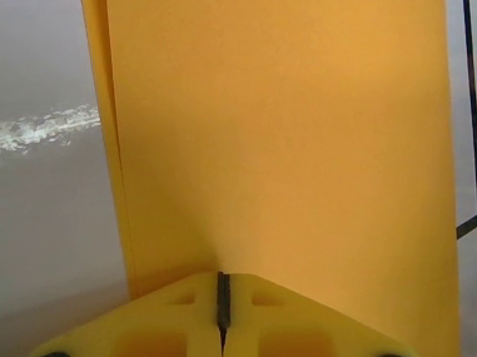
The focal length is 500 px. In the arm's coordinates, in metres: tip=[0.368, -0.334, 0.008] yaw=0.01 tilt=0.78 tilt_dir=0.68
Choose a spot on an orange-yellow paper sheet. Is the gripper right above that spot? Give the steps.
Orange-yellow paper sheet: at (266, 28)
Spot straight below the gripper: (213, 294)
Offset right in the image ~ 0.012 m
Offset up in the image ~ 0.052 m
Image right, in the arm's axes = (cos(yaw), sin(yaw)) = (cos(0.01), sin(0.01)) = (1.000, 0.010)
Image up, in the arm's axes = (-sin(yaw), cos(yaw)) = (-0.010, 1.000)
Move = offset right * image right + offset up * image up = 0.012 * (1.000, 0.010) + 0.052 * (-0.010, 1.000) = (0.011, 0.052) m
New position = tip + move = (0.368, -0.334) + (0.011, 0.052) = (0.379, -0.282) m
Distance to move = sqrt(0.011**2 + 0.052**2) = 0.053 m
Lined up (within 0.02 m)? 0.053 >= 0.02, so no
